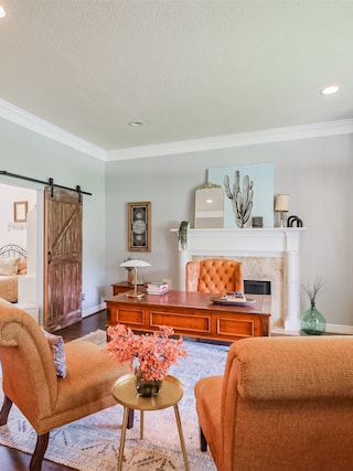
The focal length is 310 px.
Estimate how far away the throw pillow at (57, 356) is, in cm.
188.6
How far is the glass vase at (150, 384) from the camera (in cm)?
169.4
